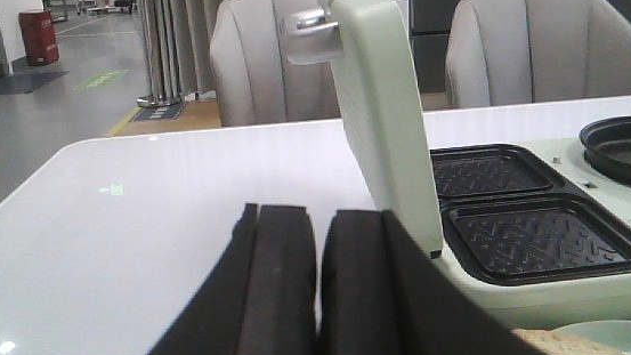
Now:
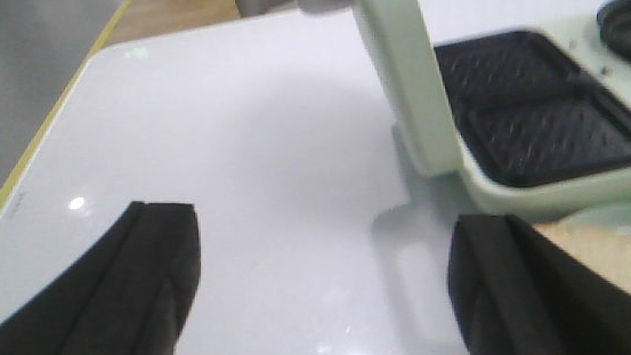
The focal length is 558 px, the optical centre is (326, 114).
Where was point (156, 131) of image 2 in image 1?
[112, 220]
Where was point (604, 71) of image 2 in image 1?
[588, 185]
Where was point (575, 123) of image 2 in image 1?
[561, 229]
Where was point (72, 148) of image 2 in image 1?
[16, 231]
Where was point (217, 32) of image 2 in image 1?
[196, 137]
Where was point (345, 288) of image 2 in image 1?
out of view
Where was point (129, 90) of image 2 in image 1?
[93, 181]
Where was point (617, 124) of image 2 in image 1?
[606, 232]
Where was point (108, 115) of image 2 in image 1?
[64, 202]
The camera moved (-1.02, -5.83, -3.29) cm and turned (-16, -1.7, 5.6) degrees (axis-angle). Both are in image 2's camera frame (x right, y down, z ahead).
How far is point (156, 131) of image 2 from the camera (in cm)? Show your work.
Match in image 1: (112, 220)
Lens distortion: small
With the camera's turn undone = (112, 220) rotated by (16, 1.7, -5.6) degrees = (138, 82)
Disparity in y = 82 - 131 = -49 px
Pixels from centre = 82 - 114 = -32 px
Depth = (focal length · move down - pixels from centre · move ahead) / disparity = (558 · (-5.83) - (-32) · (-3.29)) / (-49) = (-3253.14 - 105.28) / (-49) = -3358.42 / (-49) = 68.5 cm
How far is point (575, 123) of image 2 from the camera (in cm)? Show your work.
Match in image 1: (561, 229)
Lens distortion: small
With the camera's turn undone = (561, 229) rotated by (16, 1.7, -5.6) degrees = (580, 48)
Disparity in y = 48 - 123 = -75 px
Pixels from centre = 48 - 114 = -66 px
Depth = (focal length · move down - pixels from centre · move ahead) / disparity = (558 · (-5.83) - (-66) · (-3.29)) / (-75) = (-3253.14 - 217.14) / (-75) = -3470.28 / (-75) = 46.3 cm
